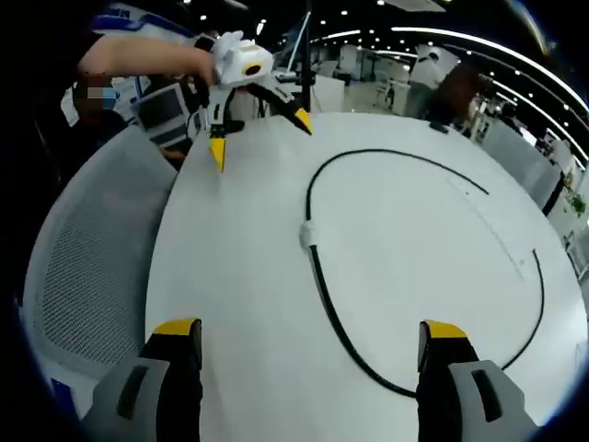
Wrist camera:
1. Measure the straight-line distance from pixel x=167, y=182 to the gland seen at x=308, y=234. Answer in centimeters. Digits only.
33.3
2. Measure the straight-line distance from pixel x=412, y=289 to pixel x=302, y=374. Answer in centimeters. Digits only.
15.3
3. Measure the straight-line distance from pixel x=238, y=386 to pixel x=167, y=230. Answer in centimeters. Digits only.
23.9
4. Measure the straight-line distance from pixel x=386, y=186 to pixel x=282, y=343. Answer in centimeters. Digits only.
30.9
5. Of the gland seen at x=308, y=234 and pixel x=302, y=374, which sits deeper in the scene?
gland seen at x=308, y=234
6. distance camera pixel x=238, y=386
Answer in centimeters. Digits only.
12.6
